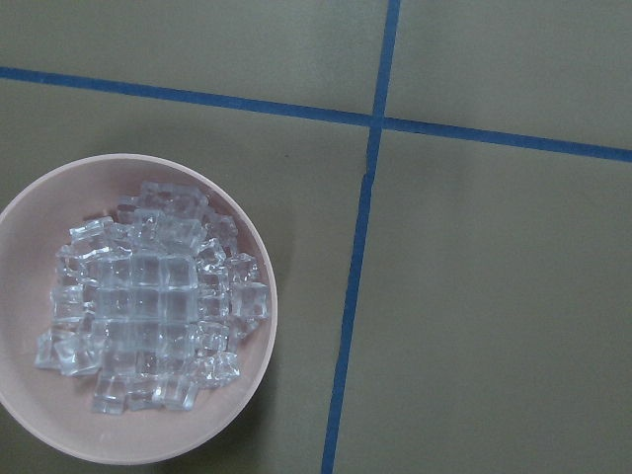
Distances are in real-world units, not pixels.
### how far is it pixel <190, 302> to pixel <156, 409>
8.6 cm

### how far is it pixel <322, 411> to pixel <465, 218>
20.3 cm

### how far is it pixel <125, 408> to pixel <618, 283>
40.7 cm

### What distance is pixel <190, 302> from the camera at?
33.3 cm

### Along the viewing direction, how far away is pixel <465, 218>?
38.5 cm

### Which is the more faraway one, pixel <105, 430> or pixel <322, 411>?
pixel <322, 411>

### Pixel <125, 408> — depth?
34.0 cm

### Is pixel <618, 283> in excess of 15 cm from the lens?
yep

